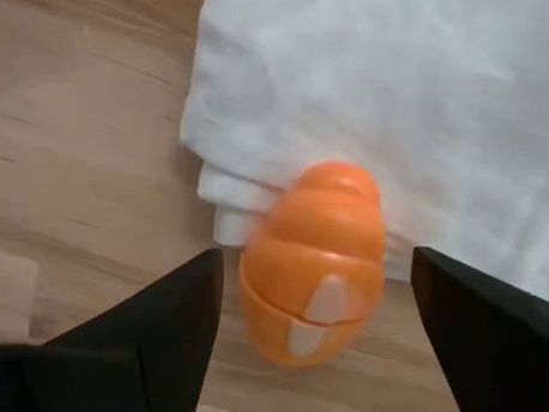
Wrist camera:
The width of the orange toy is 4.2 cm.
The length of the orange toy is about 5.9 cm.
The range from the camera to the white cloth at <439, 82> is 11.8 cm.
